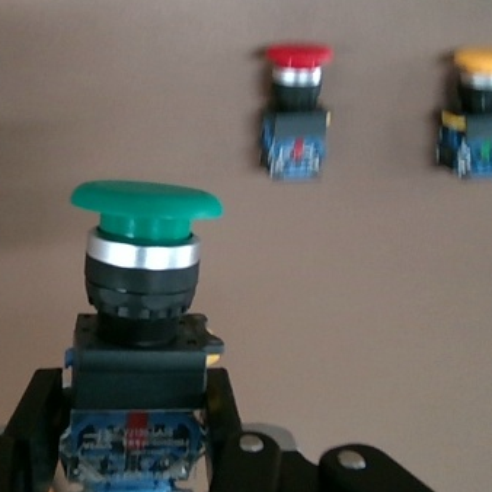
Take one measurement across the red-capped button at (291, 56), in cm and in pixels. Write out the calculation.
Physical size ≈ 3.6 cm
Edges: (267, 56), (332, 56)
Apparent size = 332 - 267 = 65 px
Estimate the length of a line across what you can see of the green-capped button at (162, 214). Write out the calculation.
Physical size ≈ 3.1 cm
Edges: (84, 208), (210, 218)
Apparent size = √((210 - 84)² + (218 - 208)²) = 126 px
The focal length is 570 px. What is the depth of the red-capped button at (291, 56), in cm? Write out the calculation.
Depth = focal length × physical size / apparent size = 570 × 3.6 / 65 = 31.6 cm
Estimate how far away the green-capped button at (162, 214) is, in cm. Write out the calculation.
Depth = focal length × physical size / apparent size = 570 × 3.1 / 126 = 14.0 cm
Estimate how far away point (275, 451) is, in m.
0.114
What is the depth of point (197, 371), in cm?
13.9
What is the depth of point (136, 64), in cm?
33.0
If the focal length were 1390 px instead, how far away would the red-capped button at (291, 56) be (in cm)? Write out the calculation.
Depth = focal length × physical size / apparent size = 1390 × 3.6 / 65 = 77.0 cm
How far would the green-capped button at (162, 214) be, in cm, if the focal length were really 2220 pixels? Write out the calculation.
Depth = focal length × physical size / apparent size = 2220 × 3.1 / 126 = 54.6 cm
